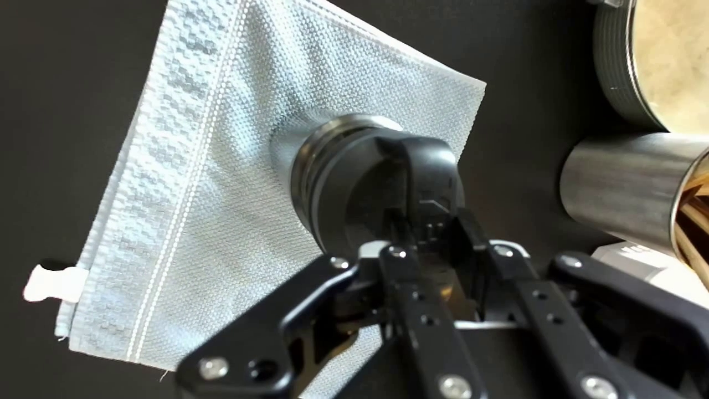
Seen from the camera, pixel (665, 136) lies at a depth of 44.3 centimeters.
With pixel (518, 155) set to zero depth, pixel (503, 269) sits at -38.3 centimeters.
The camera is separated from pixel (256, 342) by 8.9 centimeters.
